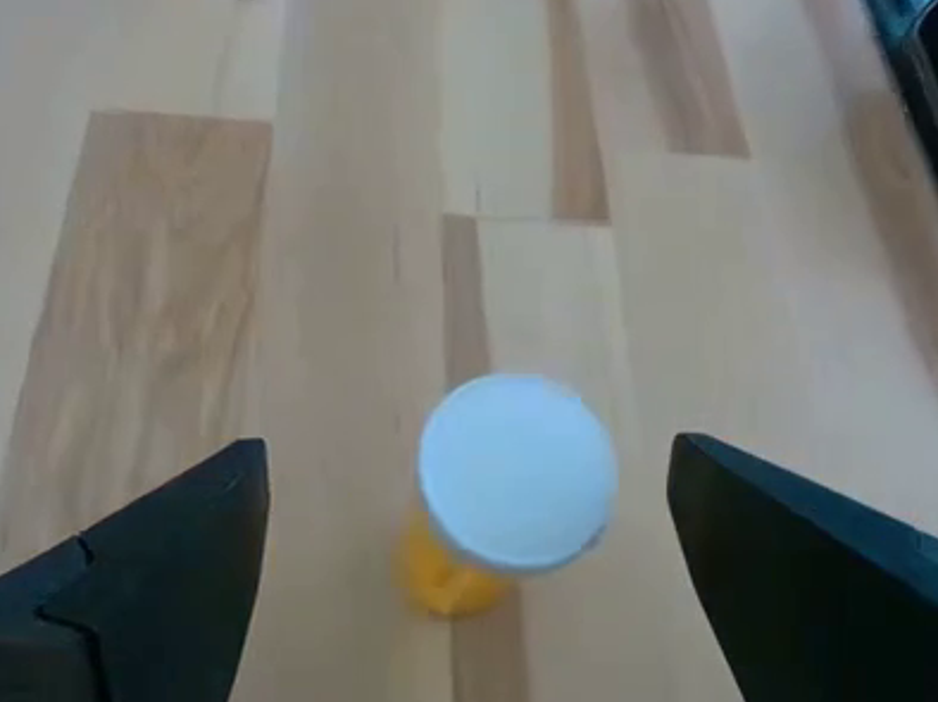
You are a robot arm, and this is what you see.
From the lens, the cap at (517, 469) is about 3.9 inches away.
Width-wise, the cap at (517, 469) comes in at 1.0 inches.
